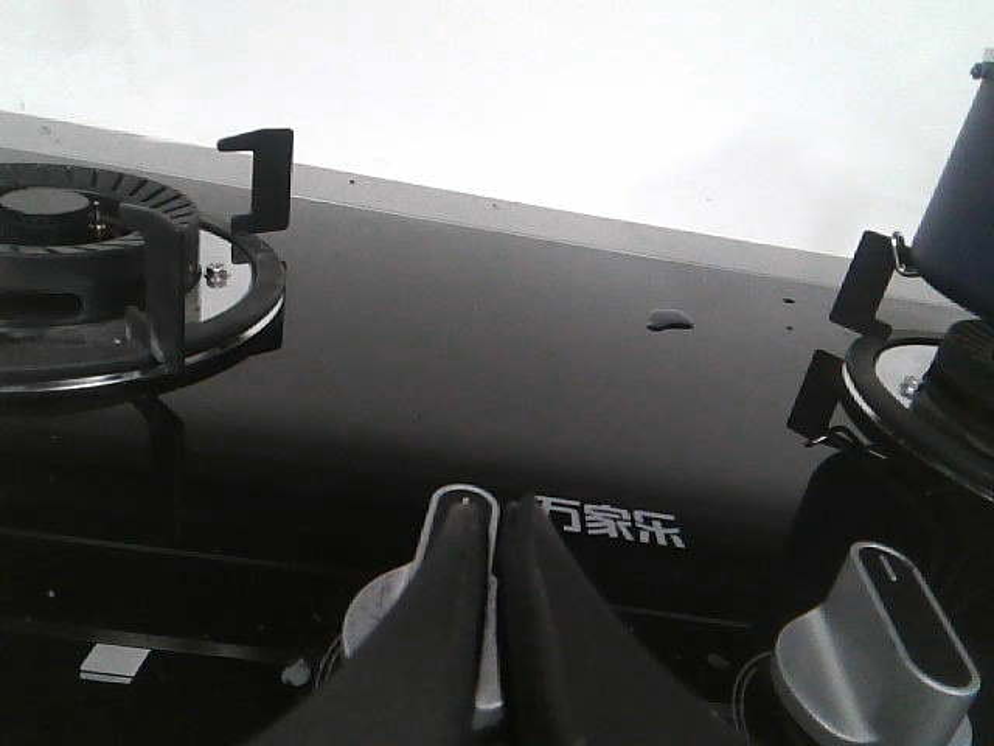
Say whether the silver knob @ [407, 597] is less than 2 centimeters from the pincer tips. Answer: No.
